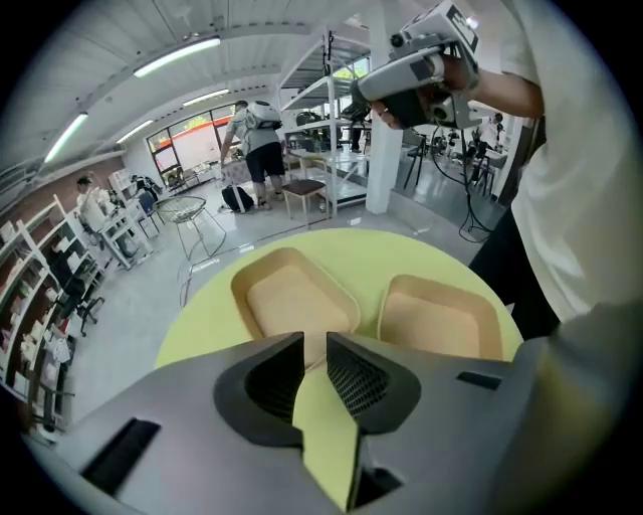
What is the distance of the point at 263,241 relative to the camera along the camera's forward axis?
155.0cm

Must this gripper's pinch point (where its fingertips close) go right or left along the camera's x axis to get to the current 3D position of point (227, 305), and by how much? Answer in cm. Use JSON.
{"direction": "left", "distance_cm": 15.3}

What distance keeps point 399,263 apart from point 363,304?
0.109 m

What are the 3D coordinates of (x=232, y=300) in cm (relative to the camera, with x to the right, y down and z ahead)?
(-13.9, 6.8, 22.3)

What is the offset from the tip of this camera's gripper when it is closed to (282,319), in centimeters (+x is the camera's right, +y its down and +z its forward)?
(-5.8, 3.3, 9.3)

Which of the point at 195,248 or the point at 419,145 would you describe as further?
the point at 195,248

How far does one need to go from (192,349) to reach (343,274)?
0.263 metres

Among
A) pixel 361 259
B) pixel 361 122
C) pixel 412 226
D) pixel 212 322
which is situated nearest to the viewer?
pixel 212 322

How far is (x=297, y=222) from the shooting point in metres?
1.754

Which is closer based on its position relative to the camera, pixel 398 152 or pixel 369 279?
pixel 369 279

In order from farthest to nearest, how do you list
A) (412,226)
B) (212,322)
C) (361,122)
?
(412,226) > (361,122) > (212,322)

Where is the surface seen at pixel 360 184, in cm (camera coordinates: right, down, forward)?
(61.3, -107.7, 202.2)

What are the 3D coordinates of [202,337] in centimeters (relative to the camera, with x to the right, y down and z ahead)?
(-17.1, 11.7, 17.7)

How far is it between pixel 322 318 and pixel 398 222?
68.39 inches

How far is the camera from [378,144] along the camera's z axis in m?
1.243

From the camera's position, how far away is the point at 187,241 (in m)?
1.710

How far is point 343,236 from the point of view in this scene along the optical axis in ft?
1.009

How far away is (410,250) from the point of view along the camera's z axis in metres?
0.267

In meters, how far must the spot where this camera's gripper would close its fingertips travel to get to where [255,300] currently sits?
0.161

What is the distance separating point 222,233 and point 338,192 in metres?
1.595

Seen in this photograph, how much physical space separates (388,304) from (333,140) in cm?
158.3

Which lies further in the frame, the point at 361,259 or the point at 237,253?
the point at 237,253

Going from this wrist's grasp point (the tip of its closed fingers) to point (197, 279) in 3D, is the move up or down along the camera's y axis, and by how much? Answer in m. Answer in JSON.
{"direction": "down", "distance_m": 0.147}

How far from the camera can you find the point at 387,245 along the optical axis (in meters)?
0.282

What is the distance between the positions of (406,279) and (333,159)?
1560 millimetres

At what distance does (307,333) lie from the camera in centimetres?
18.6

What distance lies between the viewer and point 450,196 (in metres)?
1.408
